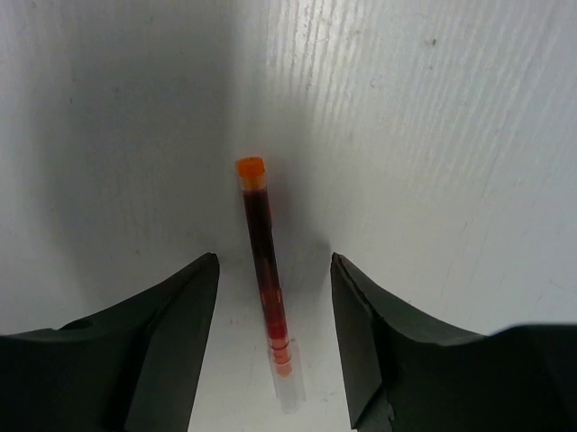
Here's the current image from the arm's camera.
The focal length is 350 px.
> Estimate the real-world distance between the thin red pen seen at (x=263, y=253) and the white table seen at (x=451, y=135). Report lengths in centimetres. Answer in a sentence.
The estimated distance from the white table seen at (x=451, y=135) to the thin red pen seen at (x=263, y=253) is 8.9 centimetres.
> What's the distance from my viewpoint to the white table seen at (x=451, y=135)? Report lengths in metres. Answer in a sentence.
Along the camera's viewing axis, the white table seen at (x=451, y=135) is 0.140 metres out.
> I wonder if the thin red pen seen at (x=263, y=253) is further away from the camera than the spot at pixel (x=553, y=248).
Nope
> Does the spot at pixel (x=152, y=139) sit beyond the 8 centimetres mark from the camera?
Yep
